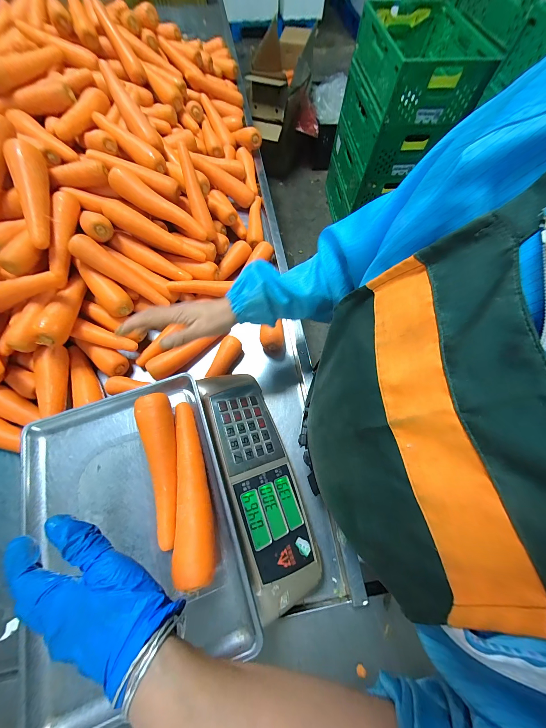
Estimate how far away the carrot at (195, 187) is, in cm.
54.9
